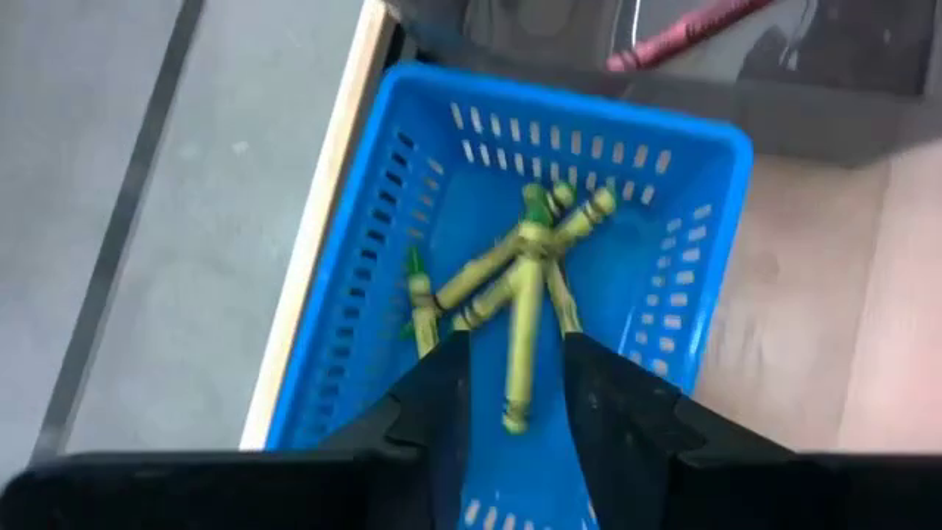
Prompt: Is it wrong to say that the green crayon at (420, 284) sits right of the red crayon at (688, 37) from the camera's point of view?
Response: yes

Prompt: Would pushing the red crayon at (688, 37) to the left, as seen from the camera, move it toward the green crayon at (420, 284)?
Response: yes

